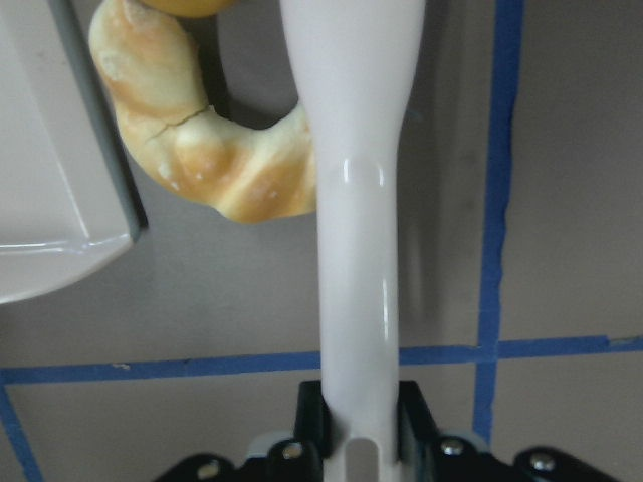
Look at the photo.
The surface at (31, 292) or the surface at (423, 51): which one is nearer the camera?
surface at (423, 51)
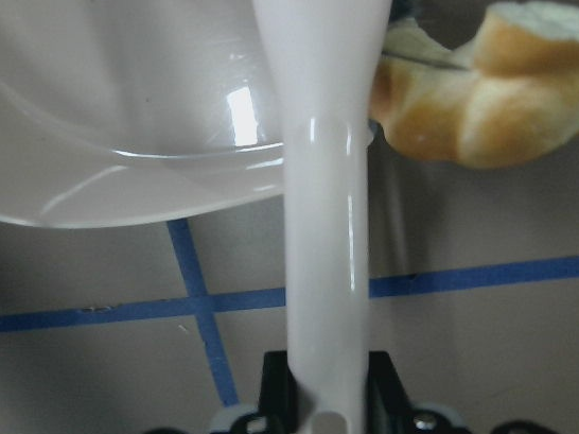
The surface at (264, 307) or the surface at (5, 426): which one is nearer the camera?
surface at (264, 307)
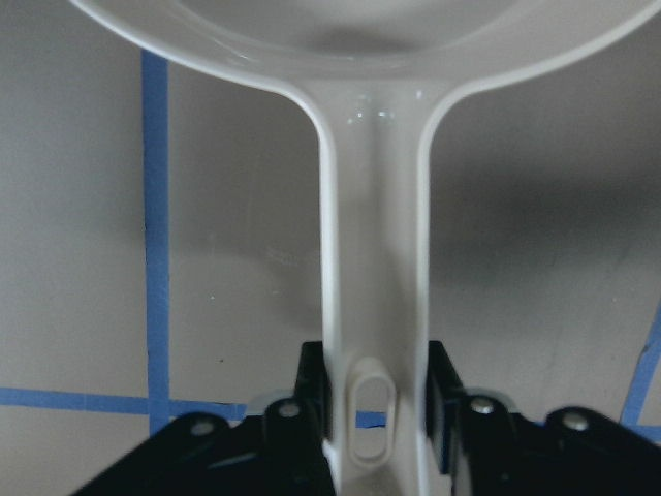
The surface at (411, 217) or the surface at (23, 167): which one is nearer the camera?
surface at (411, 217)
